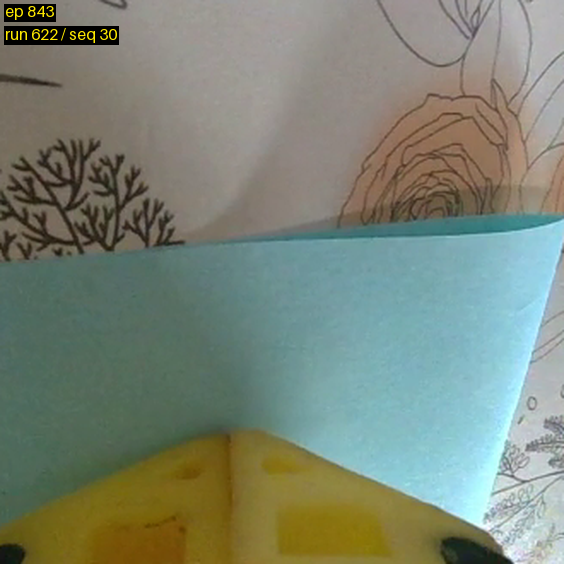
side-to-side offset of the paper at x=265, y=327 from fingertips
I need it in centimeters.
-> 0.4 centimetres to the right
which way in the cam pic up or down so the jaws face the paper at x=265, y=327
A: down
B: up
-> B
